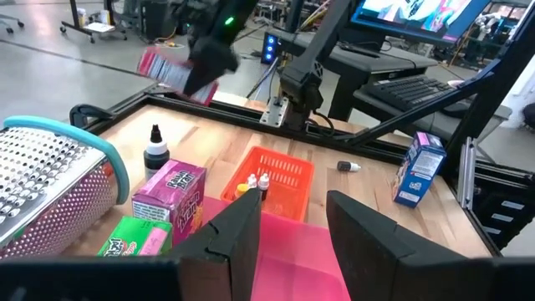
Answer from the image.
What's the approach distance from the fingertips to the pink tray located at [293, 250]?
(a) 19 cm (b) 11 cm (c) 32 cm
a
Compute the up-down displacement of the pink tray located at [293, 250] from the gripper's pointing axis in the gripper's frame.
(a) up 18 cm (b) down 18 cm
b
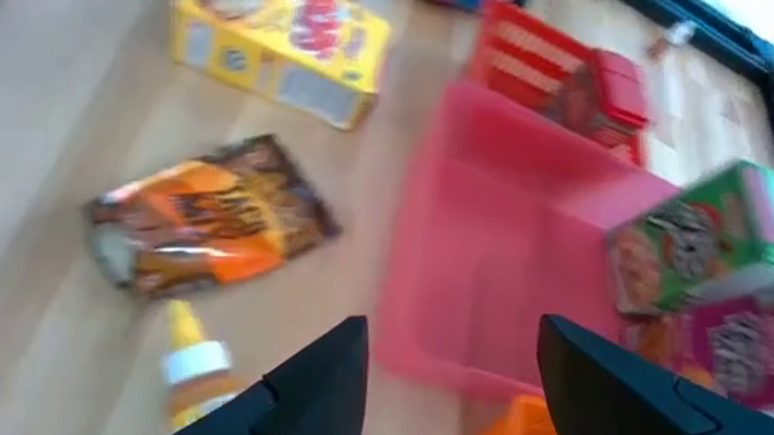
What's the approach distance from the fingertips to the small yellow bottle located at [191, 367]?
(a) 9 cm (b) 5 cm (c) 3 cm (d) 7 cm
a
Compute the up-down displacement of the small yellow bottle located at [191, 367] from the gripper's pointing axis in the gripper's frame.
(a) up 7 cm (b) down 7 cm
b
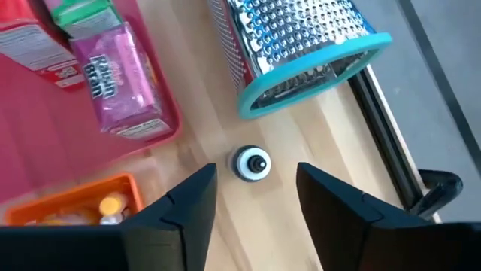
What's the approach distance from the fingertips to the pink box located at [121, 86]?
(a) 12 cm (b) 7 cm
b
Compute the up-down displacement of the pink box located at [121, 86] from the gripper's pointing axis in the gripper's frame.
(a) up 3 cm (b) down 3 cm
a
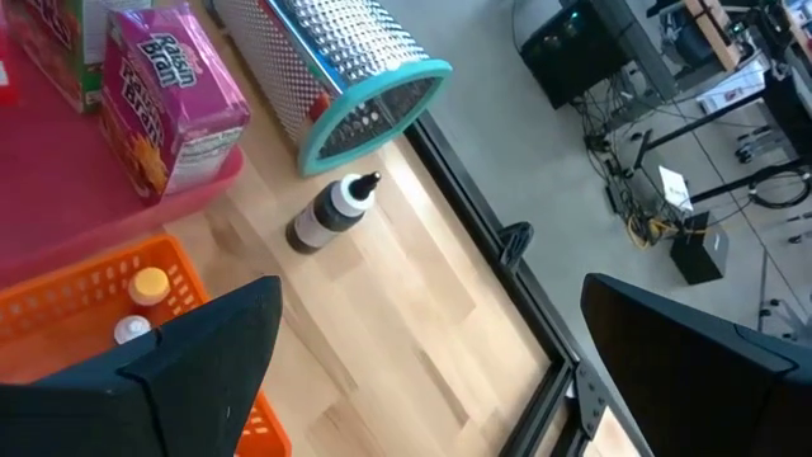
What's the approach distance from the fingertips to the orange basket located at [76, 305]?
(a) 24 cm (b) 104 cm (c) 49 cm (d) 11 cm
d
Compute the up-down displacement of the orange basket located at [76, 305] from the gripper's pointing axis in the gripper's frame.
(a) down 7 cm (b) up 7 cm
a
